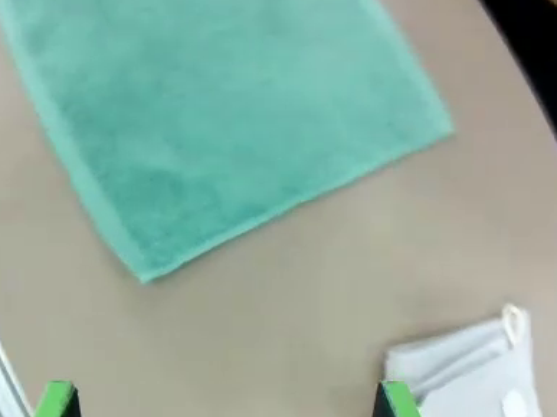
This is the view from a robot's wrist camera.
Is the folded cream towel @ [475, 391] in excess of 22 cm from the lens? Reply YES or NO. YES
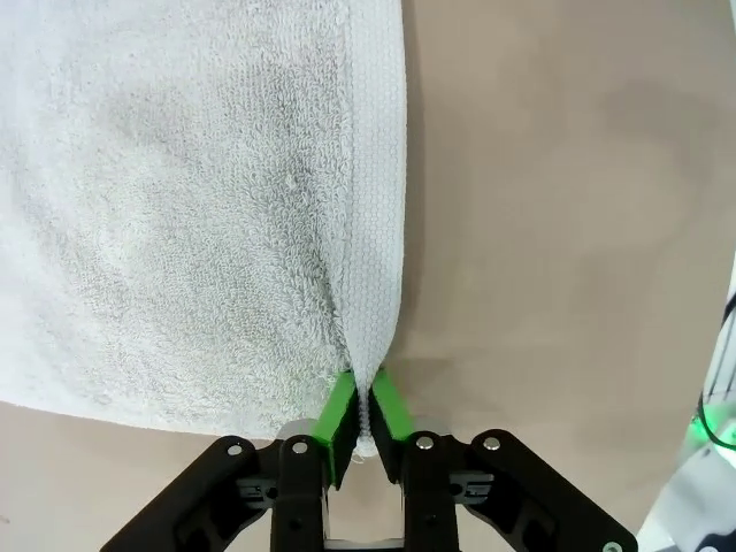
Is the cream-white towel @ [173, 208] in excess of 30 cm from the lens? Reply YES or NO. NO
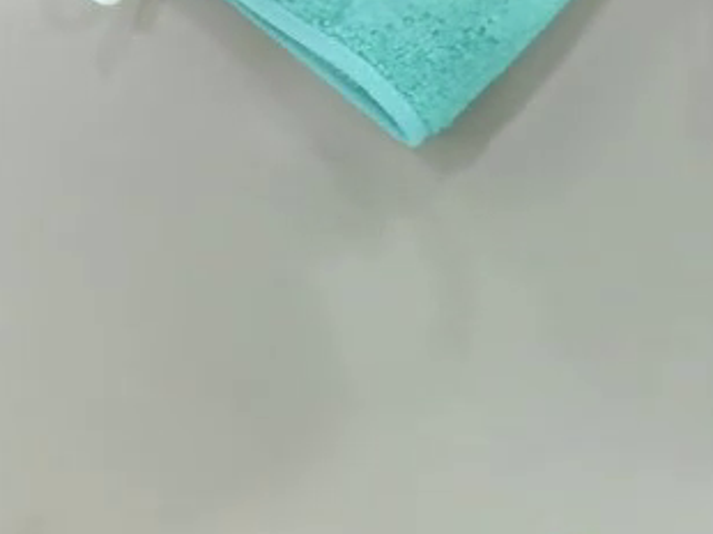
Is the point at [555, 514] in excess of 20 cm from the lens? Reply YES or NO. YES
